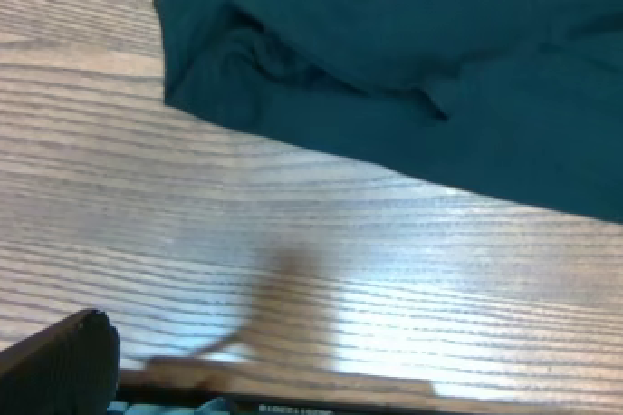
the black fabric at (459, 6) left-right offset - 3.8 centimeters to the right
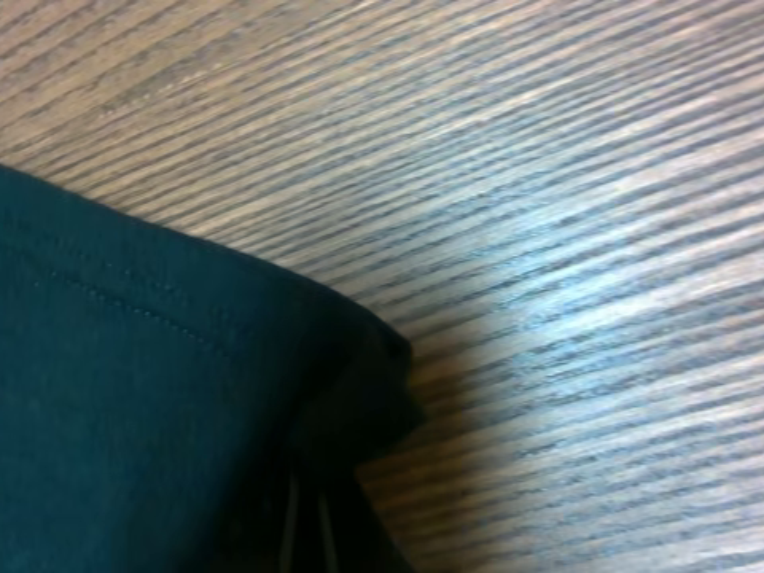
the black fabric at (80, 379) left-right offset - 4.9 centimeters to the left
